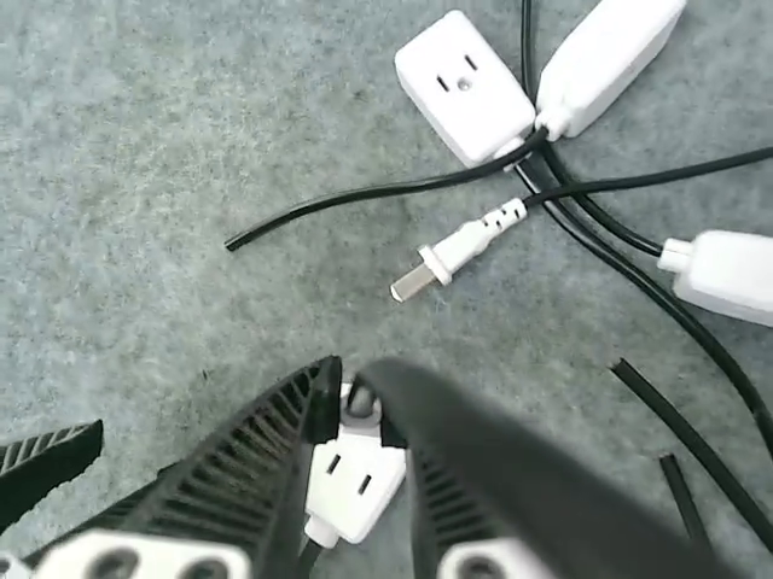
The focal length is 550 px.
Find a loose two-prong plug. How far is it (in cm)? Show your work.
Position in the image: (453, 252)
Edges: (390, 290), (527, 213)
Span in pixels = √((527 − 390)² + (290 − 213)²) = 157 px
Physical span ≈ 5.8 cm
Depth = focal length × physical span / span in pixels = 550 × 5.8 / 157 = 20.3 cm
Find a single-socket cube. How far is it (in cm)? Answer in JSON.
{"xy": [465, 83], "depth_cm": 20.5}
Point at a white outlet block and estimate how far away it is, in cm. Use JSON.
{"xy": [350, 477], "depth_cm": 19.6}
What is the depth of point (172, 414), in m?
0.234
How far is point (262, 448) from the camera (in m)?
0.099
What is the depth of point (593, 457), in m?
0.189
